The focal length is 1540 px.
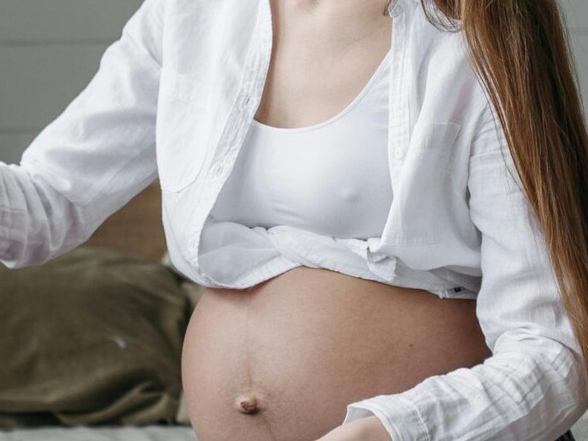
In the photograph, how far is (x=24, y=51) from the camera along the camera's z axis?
2959mm

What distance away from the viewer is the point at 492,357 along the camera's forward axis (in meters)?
1.34

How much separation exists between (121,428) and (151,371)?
118 mm

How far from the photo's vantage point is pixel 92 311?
247cm

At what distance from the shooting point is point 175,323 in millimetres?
2531

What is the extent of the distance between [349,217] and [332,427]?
0.20 metres

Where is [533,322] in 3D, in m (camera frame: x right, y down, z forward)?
(0.21, 0.09, 1.36)

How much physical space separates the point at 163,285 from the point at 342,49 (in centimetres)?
117

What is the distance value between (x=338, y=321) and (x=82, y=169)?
1.14ft

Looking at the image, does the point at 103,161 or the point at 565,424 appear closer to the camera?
the point at 565,424

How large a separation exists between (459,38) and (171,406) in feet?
3.52

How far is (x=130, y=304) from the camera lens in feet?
8.27

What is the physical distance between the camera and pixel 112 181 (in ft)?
5.27

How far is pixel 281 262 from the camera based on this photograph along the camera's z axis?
1464mm

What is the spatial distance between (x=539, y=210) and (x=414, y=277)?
0.45ft

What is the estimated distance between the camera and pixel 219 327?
148cm

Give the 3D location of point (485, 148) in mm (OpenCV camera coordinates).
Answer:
(177, -67, 1422)

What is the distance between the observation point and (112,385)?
236 centimetres

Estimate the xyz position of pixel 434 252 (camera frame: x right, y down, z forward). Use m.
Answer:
(0.13, 0.03, 1.42)
